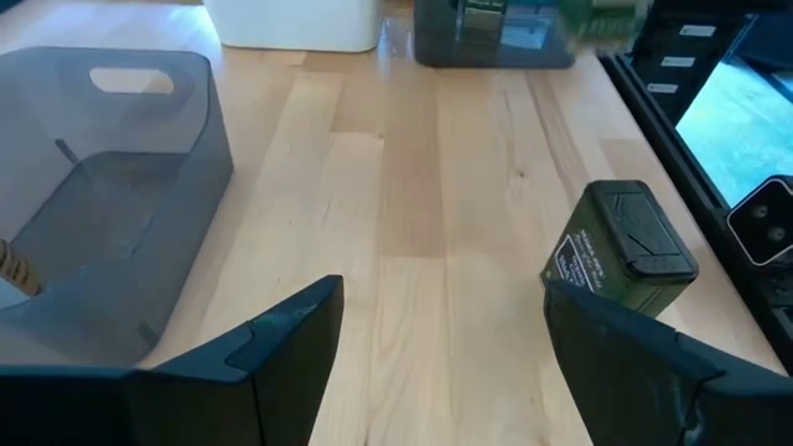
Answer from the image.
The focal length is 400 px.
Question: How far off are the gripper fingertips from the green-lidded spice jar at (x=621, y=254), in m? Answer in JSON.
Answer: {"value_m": 0.11}

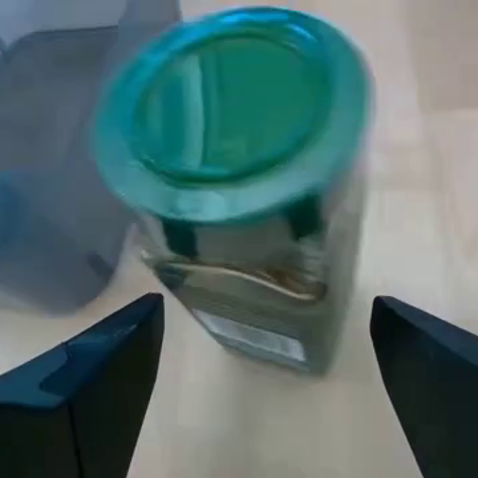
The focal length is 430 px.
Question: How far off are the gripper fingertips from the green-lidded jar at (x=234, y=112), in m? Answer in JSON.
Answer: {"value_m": 0.06}

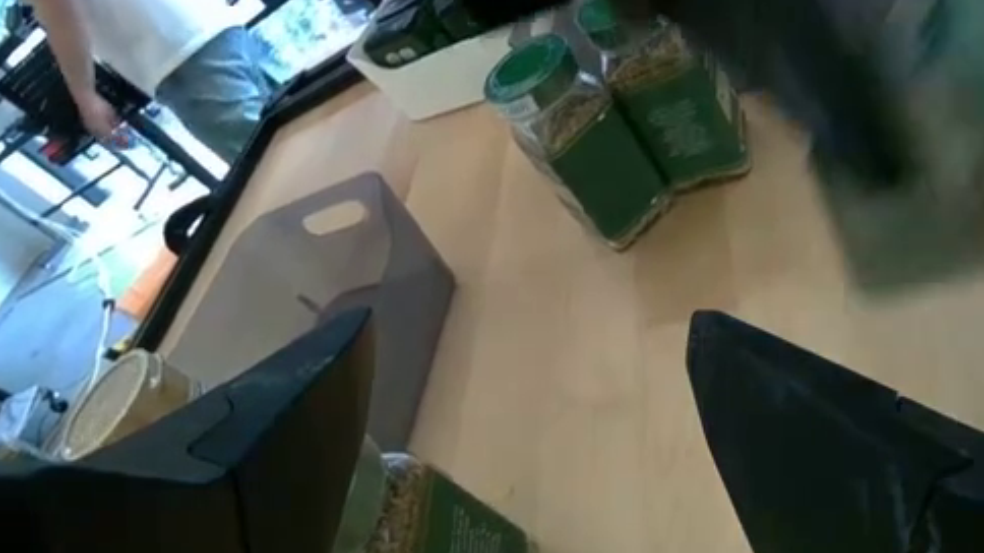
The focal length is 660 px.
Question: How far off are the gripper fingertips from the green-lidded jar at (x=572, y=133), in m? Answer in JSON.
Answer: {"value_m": 0.20}

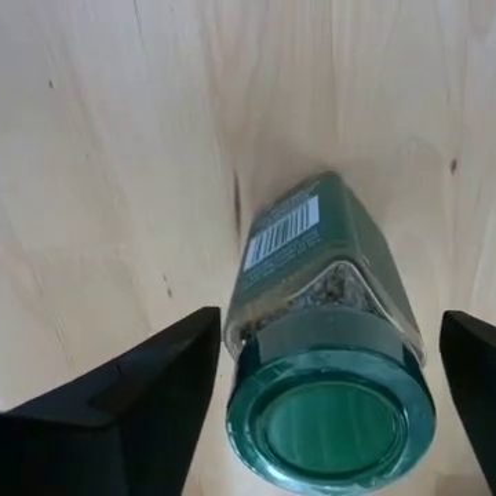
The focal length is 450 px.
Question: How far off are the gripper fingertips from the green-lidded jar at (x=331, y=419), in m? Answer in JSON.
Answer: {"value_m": 0.03}

